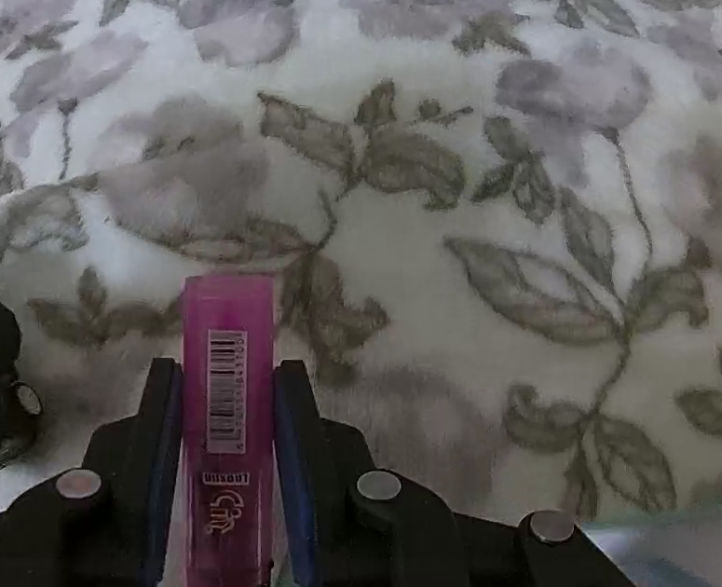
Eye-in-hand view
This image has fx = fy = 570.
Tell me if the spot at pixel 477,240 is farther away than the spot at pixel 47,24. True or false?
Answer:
False
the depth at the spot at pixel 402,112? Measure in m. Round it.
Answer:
I'd estimate 0.20 metres.
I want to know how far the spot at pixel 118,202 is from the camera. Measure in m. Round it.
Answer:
It's 0.18 metres away.
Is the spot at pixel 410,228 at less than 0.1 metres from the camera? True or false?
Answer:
False
